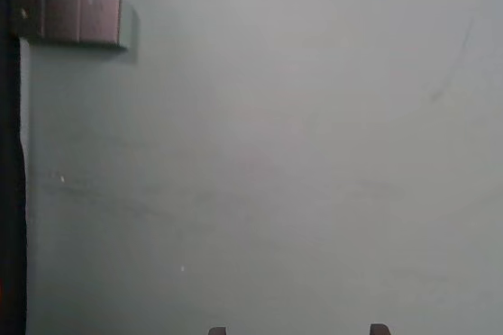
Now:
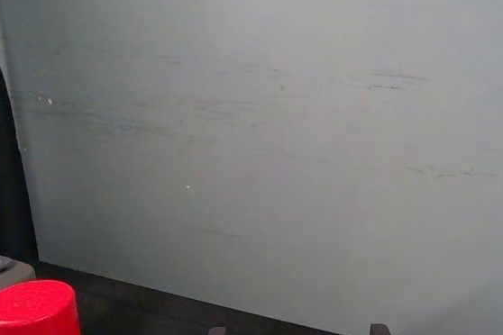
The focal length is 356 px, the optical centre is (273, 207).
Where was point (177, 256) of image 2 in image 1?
[165, 333]
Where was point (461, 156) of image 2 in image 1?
[438, 259]
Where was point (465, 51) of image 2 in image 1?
[439, 168]
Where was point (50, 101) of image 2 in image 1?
[62, 178]
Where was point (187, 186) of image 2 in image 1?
[181, 267]
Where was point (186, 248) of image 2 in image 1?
[174, 326]
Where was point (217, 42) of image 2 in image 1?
[220, 142]
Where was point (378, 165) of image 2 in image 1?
[361, 262]
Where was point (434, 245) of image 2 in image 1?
out of view
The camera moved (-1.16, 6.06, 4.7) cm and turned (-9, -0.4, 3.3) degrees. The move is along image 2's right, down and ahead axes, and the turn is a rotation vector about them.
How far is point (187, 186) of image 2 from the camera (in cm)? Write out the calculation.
In image 1: (181, 267)
Lens distortion: small
With the camera's turn undone = (181, 267) rotated by (9, 0.4, -3.3) degrees = (187, 216)
Disparity in y = 216 - 186 = 30 px
Pixels from centre = 216 - 207 = 9 px
Depth = (focal length × move down - pixels from centre × move ahead) / disparity = (356 × 6.06 - 9 × 4.7) / 30 = (2157.36 - 42.3) / 30 = 2115.06 / 30 = 70.5 cm
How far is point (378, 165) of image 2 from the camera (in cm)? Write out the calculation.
In image 1: (361, 262)
Lens distortion: small
With the camera's turn undone = (361, 262) rotated by (9, 0.4, -3.3) degrees = (364, 201)
Disparity in y = 201 - 165 = 36 px
Pixels from centre = 201 - 207 = -6 px
Depth = (focal length × move down - pixels from centre × move ahead) / disparity = (356 × 6.06 - (-6) × 4.7) / 36 = (2157.36 - (-28.2)) / 36 = 2185.56 / 36 = 60.7 cm
